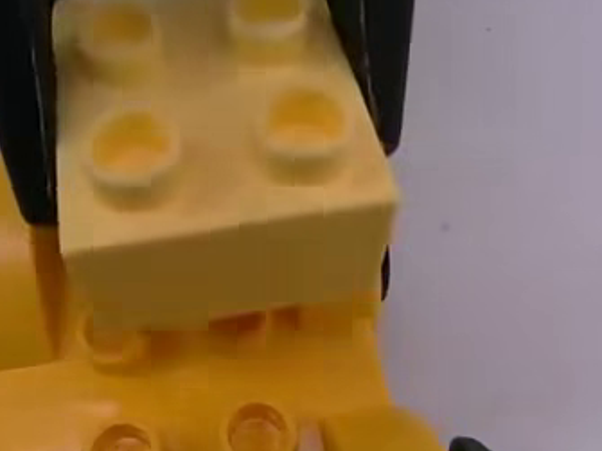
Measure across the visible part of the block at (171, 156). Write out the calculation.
True size: about 3.3 cm
Edge pixels: (59, 172), (372, 128)
Apparent size = sqrt((372 - 59)^2 + (172 - 128)^2) = 316 px
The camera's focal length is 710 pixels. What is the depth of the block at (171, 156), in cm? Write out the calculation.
Distance from the camera = focal length * true size / apparent size = 710 * 3.3 / 316 = 7.4 cm
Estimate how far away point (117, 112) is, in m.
0.073
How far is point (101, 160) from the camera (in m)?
0.071
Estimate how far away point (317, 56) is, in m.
0.079
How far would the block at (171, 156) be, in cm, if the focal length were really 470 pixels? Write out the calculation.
Distance from the camera = focal length * true size / apparent size = 470 * 3.3 / 316 = 4.9 cm
